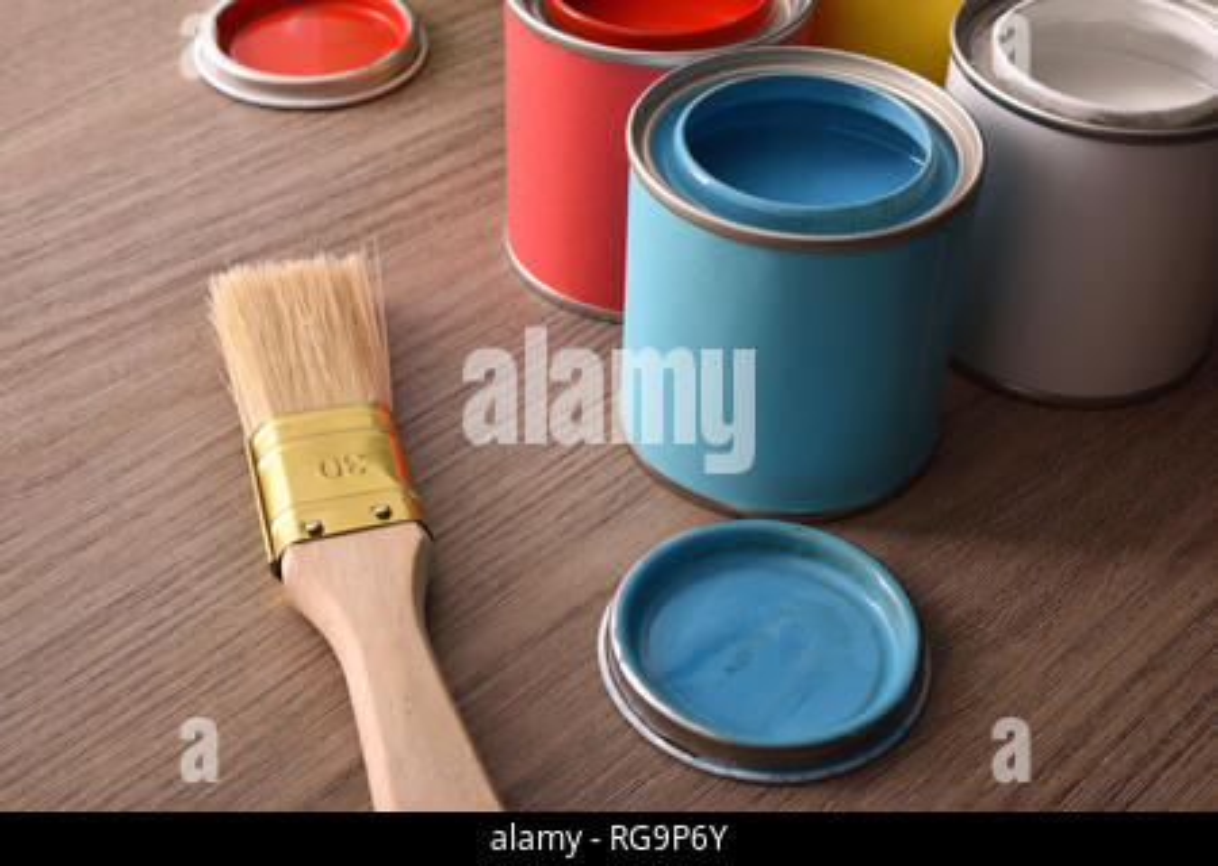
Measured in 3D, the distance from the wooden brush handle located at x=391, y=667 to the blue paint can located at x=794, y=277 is eleven centimetres.
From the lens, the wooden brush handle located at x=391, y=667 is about forty-six centimetres away.
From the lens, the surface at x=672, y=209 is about forty-eight centimetres away.
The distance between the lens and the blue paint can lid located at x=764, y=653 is forty-eight centimetres.
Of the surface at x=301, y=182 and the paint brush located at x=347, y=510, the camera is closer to the paint brush located at x=347, y=510.
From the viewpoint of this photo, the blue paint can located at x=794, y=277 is forty-eight centimetres away.
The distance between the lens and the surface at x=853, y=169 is fifty-one centimetres.
